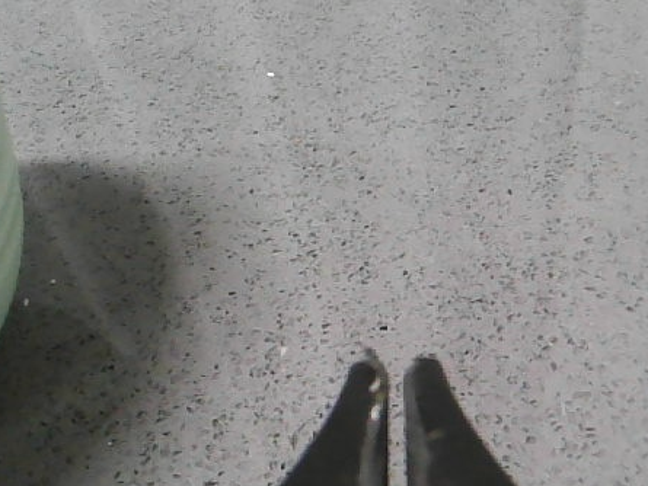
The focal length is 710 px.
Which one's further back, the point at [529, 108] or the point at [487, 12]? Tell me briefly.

The point at [487, 12] is farther.

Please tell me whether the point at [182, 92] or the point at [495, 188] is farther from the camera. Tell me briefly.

The point at [182, 92] is further away.

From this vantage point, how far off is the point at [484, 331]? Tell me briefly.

About 9.5 inches from the camera.

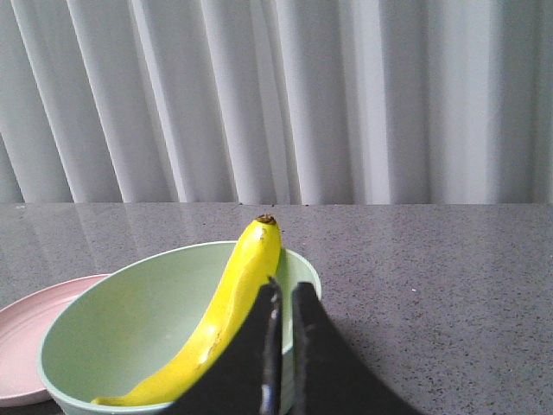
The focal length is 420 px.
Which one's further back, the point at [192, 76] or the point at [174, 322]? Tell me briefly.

The point at [192, 76] is farther.

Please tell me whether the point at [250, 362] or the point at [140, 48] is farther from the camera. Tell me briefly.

The point at [140, 48] is further away.

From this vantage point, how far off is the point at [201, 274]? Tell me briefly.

About 15.8 inches from the camera.

